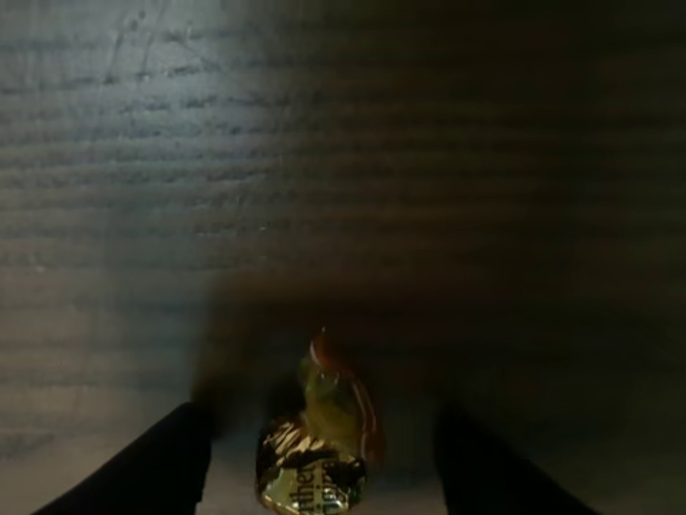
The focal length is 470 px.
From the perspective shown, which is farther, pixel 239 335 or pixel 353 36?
pixel 239 335

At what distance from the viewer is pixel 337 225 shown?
78 mm

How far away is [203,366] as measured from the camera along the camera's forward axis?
89 millimetres

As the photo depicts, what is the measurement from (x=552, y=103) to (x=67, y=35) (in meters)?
0.072

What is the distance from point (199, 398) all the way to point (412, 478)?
4.7 cm

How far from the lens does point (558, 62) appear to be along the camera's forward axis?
0.224 feet

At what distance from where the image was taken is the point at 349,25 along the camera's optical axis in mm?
66

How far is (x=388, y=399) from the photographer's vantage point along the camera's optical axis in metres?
0.092

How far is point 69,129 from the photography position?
0.072 metres

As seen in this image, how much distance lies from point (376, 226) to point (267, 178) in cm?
2.0

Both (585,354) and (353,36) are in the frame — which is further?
(585,354)

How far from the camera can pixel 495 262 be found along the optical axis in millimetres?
81

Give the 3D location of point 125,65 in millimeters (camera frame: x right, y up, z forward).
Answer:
(-32, 29, 69)

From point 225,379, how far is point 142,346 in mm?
17

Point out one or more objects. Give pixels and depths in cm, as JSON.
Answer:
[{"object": "gold-wrapped candy", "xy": [319, 444], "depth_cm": 8.1}]

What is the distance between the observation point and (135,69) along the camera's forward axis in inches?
2.71

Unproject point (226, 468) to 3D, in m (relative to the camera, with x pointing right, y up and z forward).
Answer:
(-0.025, -0.046, 0.100)
